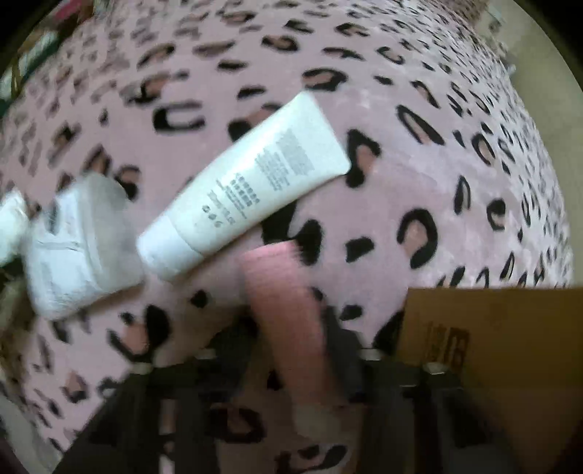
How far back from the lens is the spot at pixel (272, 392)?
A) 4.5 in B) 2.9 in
A)
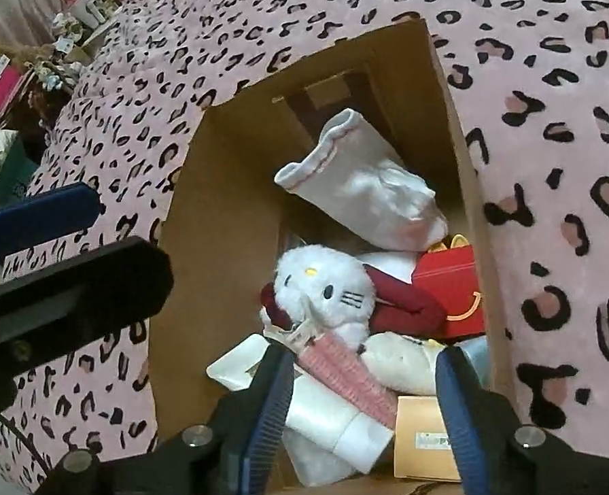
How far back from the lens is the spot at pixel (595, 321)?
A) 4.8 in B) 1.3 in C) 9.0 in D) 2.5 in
C)
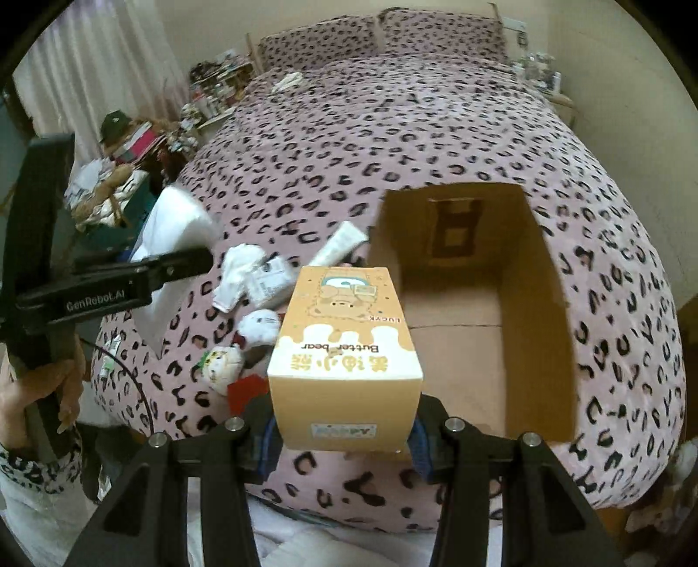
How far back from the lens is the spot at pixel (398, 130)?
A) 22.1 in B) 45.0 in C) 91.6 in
A)
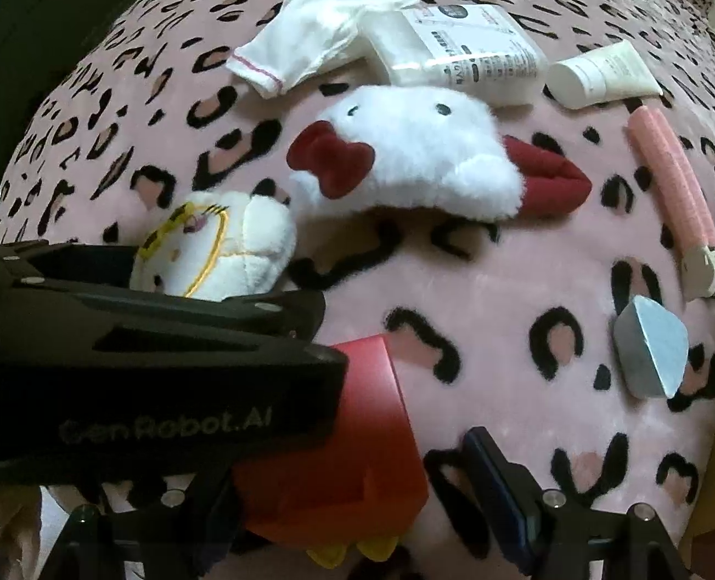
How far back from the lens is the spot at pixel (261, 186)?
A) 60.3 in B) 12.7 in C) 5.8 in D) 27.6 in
C)
